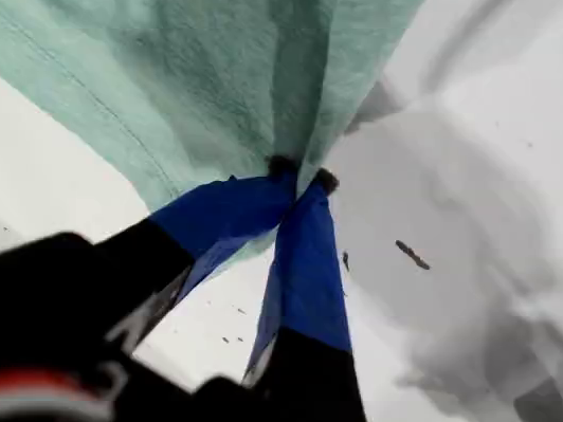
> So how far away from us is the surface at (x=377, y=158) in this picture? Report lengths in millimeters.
~160 mm.
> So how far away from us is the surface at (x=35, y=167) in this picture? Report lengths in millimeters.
~217 mm.
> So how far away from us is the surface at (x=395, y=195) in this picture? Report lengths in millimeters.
~166 mm.
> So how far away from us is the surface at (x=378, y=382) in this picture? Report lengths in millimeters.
~235 mm.
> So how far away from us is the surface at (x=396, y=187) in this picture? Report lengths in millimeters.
~164 mm.
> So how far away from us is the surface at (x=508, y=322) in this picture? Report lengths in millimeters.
~186 mm.
